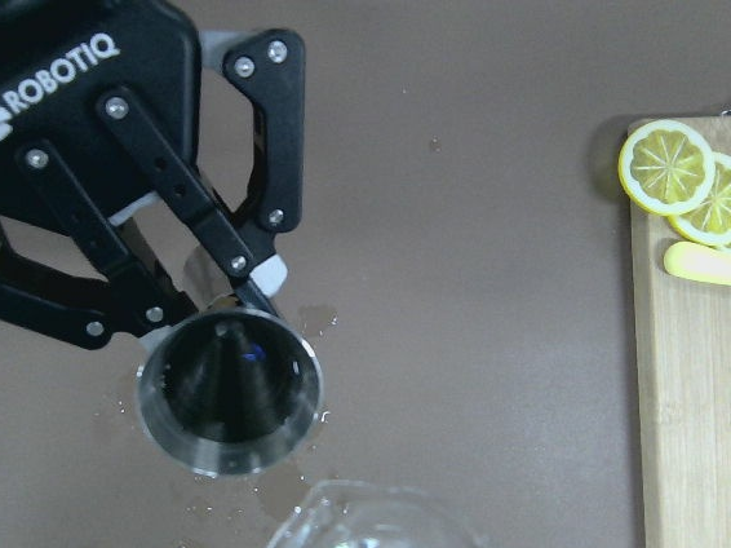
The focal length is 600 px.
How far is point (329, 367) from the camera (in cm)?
36.6
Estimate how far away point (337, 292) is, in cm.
36.6
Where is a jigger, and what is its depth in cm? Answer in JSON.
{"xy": [230, 388], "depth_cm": 16.7}
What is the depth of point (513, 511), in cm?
38.6
